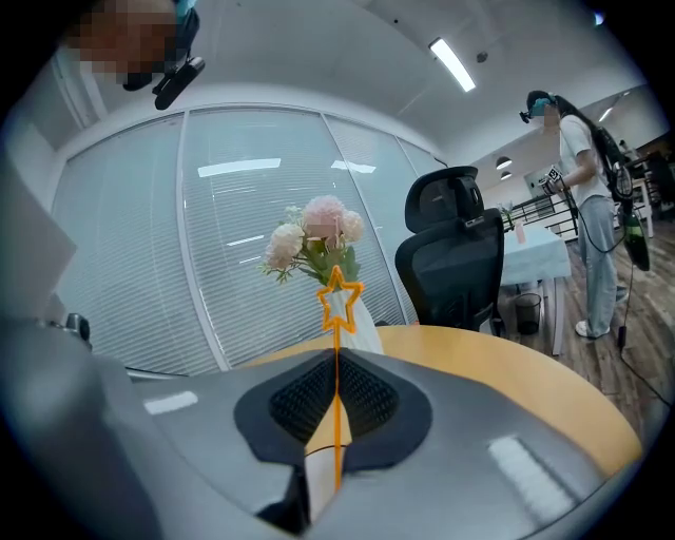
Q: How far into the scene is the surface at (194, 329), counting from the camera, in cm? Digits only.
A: 52
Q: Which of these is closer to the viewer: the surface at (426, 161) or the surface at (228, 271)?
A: surface at (228, 271)
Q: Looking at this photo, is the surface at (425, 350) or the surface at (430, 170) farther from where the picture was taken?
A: surface at (430, 170)
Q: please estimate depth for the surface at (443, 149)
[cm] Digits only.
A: 270
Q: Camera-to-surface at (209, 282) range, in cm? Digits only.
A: 59
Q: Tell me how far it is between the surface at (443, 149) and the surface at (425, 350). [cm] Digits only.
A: 433
